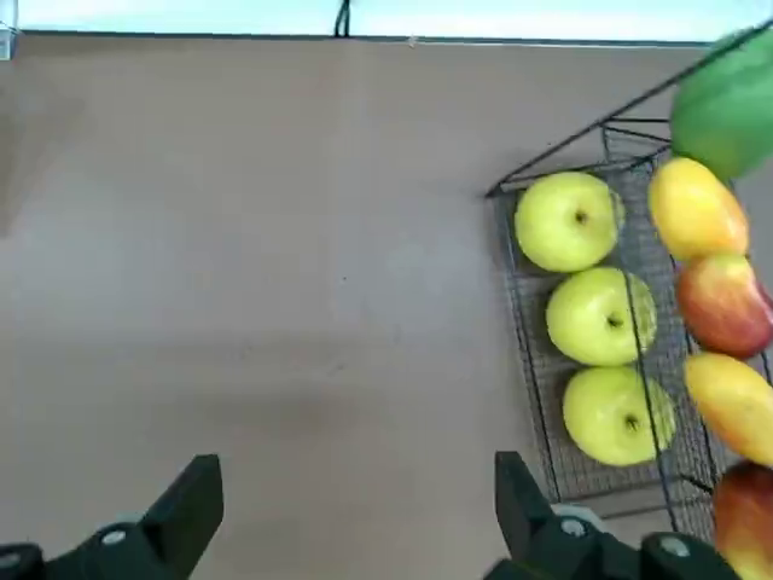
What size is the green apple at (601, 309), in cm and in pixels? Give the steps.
Actual span ≈ 10.6 cm
Opposite edges: (601, 267), (601, 365)
Span in pixels = 365 − 267 = 98 px
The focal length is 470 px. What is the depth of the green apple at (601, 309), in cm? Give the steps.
Distance = focal length × actual span / span in pixels = 470 × 10.6 / 98 = 50.8 cm
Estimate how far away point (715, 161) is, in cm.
36.4
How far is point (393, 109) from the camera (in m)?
0.591
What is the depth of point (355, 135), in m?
0.590
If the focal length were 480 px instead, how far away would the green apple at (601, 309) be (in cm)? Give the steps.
Distance = focal length × actual span / span in pixels = 480 × 10.6 / 98 = 51.9 cm
